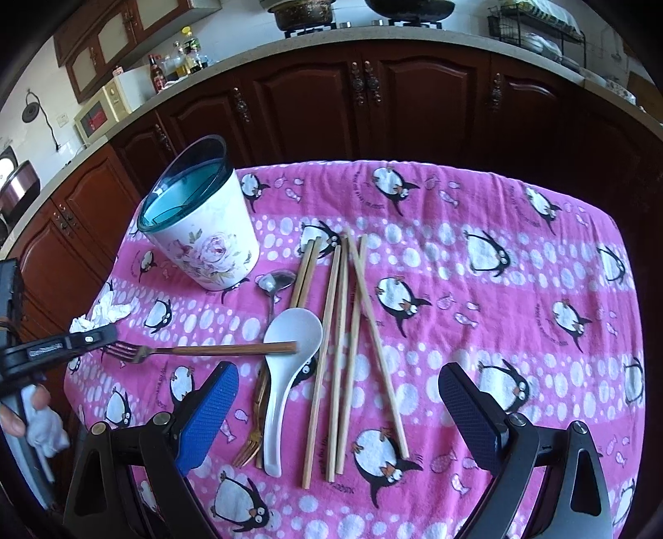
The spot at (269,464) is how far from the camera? About 6 inches
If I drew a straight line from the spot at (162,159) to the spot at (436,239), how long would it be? About 46 inches
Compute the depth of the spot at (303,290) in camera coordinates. About 10 inches
